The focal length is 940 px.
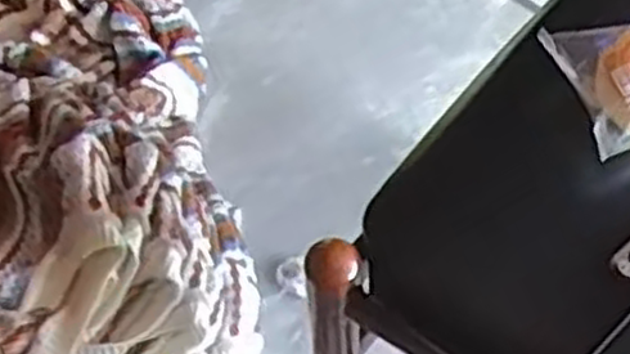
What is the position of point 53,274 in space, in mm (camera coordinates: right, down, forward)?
(-243, 91, 885)

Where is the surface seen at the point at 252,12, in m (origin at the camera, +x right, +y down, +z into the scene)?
(-0.081, -0.214, 1.238)

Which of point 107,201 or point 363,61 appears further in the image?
point 363,61

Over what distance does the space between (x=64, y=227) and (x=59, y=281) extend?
0.05m

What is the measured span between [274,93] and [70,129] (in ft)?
1.01

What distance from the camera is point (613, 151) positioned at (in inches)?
22.82

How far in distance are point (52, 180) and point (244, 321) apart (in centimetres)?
23.1

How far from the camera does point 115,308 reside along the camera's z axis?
34.38 inches

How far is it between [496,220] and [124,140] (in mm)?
453

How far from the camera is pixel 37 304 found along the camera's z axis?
0.88 meters

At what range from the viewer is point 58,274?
2.908ft

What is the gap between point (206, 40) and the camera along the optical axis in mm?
1203

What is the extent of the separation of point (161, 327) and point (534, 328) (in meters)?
0.37

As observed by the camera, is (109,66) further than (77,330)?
Yes

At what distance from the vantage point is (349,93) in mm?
1138

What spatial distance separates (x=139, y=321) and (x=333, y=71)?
0.44m

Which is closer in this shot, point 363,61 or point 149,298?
point 149,298

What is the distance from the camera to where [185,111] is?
43.22 inches

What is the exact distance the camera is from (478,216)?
0.64 metres

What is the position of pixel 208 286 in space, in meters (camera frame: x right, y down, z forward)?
(-0.101, 0.104, 0.898)

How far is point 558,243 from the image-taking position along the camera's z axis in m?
0.62
